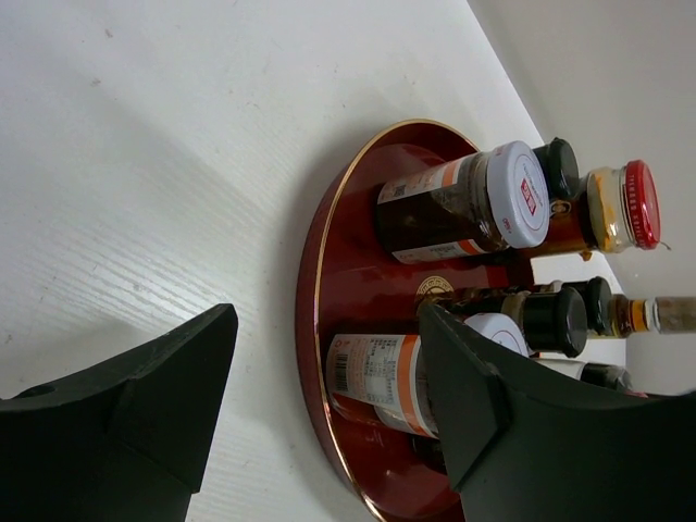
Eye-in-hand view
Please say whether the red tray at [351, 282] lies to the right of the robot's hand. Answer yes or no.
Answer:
Yes.
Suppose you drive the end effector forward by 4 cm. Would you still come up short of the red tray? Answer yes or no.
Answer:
Yes.
